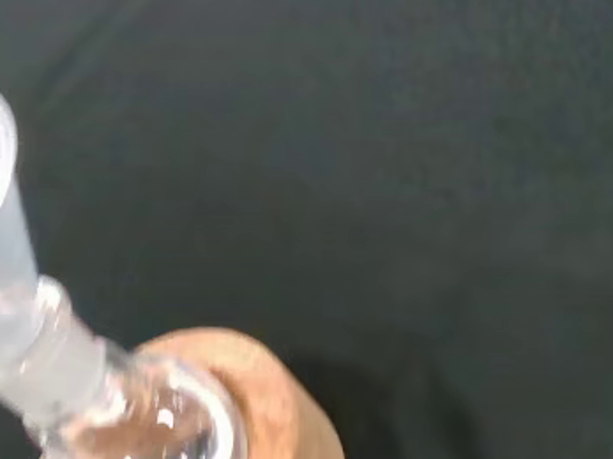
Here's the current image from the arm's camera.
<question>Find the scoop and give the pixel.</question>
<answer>No scoop in view, so I can't say.</answer>
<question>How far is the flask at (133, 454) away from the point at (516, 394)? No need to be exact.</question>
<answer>Approximately 4 in.</answer>
